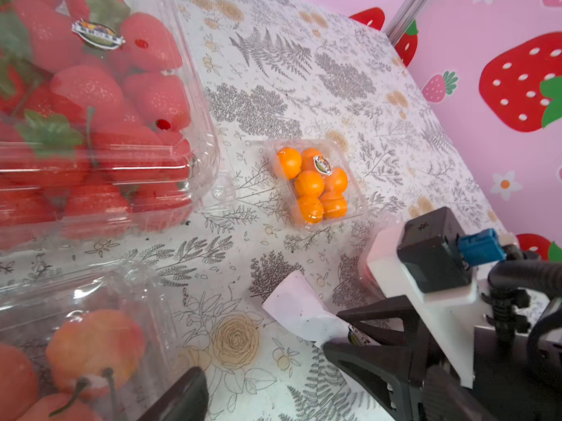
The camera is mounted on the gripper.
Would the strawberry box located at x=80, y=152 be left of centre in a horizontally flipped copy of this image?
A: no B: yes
A
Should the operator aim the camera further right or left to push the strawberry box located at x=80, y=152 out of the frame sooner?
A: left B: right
B
